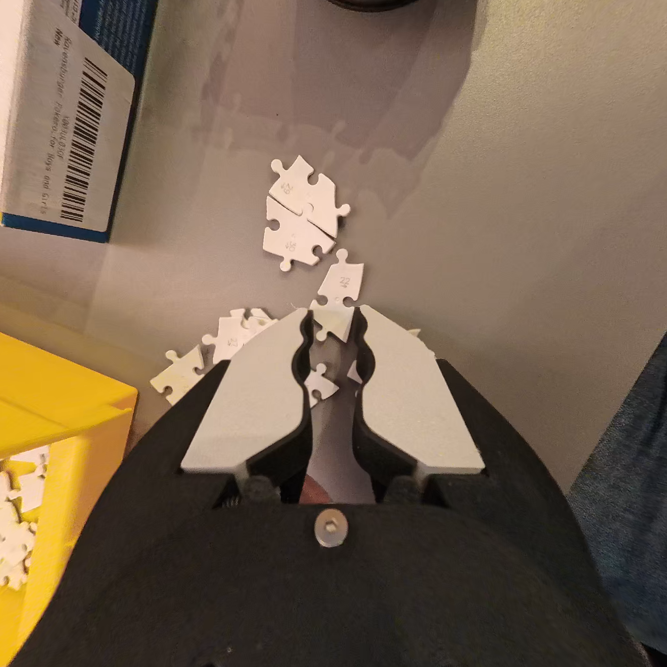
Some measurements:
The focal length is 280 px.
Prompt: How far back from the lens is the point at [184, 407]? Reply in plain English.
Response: It's roughly 7.6 cm from the lens.

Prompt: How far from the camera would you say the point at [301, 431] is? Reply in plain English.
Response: Roughly 7.0 cm.

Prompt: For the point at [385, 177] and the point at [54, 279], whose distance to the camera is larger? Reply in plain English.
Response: That would be the point at [54, 279].

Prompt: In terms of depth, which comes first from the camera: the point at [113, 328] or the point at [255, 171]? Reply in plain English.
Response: The point at [255, 171] is in front.

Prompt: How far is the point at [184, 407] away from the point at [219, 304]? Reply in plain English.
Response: Around 8.9 cm.

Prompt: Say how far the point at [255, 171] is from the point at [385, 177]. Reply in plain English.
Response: Best guess: 6.5 cm.

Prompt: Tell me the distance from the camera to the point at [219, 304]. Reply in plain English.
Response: Close to 15.5 cm.

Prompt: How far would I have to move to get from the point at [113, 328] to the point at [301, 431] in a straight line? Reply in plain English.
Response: It comes to 15.6 cm.

